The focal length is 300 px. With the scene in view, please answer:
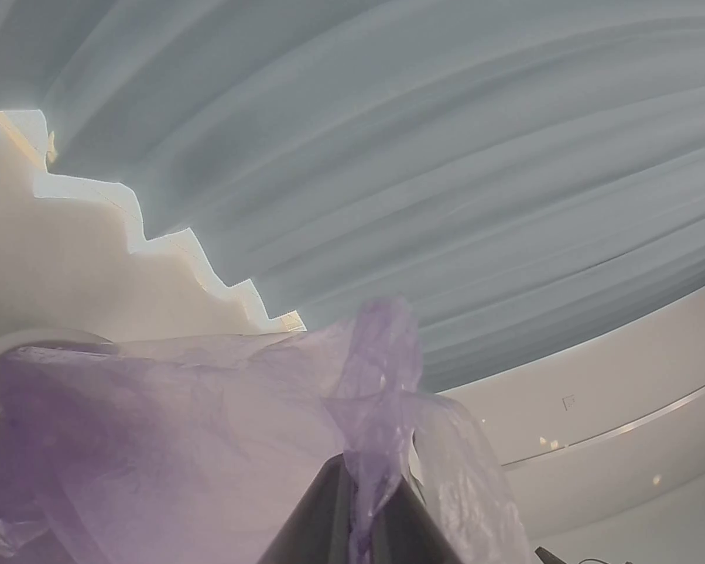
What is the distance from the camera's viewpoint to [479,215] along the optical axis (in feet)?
2.142

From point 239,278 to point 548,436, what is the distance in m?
1.902

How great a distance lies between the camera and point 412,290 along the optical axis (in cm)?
88.7

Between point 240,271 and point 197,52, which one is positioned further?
point 240,271

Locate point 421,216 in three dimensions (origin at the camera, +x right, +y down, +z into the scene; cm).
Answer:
(15.6, -15.0, 67.9)

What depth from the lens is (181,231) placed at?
25.06 inches

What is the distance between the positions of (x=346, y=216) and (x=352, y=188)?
5.6 centimetres

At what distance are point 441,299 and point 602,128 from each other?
64.6cm

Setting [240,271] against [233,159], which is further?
[240,271]

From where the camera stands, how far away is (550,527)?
1.219 meters

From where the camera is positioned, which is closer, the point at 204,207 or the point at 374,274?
the point at 204,207

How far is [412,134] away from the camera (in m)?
0.518

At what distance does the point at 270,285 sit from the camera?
794mm

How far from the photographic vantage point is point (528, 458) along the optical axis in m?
1.492

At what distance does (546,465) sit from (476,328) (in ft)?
3.836

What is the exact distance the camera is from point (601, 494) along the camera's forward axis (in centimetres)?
118.4

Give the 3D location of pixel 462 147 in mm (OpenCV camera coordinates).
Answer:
(199, -247, 513)

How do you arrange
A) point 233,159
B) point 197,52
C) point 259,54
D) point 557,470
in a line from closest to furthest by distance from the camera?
point 197,52
point 259,54
point 233,159
point 557,470

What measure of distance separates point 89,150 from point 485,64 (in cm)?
60.5

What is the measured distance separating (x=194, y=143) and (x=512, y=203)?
65.3 centimetres

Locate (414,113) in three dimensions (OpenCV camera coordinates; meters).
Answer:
(0.109, -0.300, 0.500)

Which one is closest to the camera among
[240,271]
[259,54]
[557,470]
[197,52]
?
[197,52]

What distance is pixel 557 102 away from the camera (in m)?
0.444
